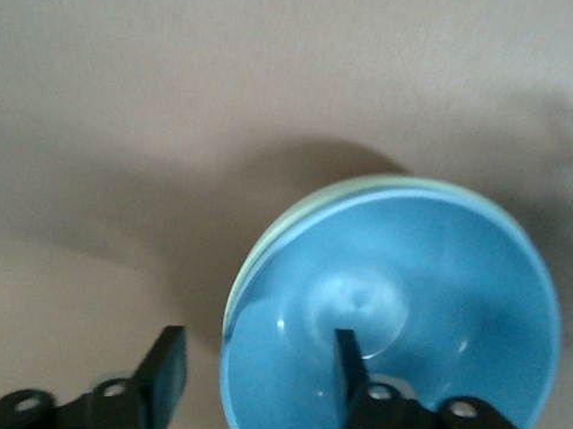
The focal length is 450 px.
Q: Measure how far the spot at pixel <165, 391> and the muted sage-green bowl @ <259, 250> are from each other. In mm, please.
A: 55
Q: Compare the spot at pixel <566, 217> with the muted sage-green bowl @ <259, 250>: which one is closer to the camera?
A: muted sage-green bowl @ <259, 250>
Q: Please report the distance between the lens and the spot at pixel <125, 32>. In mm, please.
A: 188
